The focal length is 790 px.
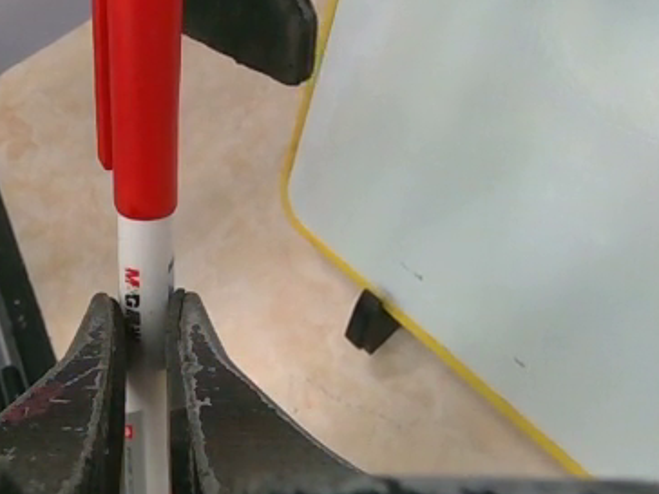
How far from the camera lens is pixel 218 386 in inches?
3.90

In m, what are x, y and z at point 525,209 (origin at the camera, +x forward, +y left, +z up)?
(0.357, -0.082, 0.017)

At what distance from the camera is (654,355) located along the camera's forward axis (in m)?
0.331

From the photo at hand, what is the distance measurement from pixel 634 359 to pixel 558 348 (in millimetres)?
33

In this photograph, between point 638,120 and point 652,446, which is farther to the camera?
point 652,446

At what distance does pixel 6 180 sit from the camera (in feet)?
1.976

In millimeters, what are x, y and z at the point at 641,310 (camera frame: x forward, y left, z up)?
(330, -117, -24)

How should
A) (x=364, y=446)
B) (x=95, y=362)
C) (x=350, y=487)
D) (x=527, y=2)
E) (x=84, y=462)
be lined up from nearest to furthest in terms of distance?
1. (x=350, y=487)
2. (x=84, y=462)
3. (x=95, y=362)
4. (x=527, y=2)
5. (x=364, y=446)

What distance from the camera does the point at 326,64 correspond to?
16.75 inches

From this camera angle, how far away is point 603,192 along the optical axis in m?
0.330

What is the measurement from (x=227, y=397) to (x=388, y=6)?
324mm

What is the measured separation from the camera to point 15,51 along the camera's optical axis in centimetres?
72.8

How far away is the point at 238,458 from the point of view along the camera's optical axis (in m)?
0.078

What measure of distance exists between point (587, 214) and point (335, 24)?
163 mm

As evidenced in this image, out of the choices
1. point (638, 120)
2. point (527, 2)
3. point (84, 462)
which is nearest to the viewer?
point (84, 462)

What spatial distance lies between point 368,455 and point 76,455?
358mm

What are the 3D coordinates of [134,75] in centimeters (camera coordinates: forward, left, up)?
(11.4, 2.9, 2.6)

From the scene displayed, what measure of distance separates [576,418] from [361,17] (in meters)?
0.212

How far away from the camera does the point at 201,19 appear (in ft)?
0.509

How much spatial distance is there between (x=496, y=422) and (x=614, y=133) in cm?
16.3

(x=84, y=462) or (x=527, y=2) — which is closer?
(x=84, y=462)

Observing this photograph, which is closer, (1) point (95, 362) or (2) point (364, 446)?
(1) point (95, 362)

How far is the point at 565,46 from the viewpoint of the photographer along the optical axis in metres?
0.327
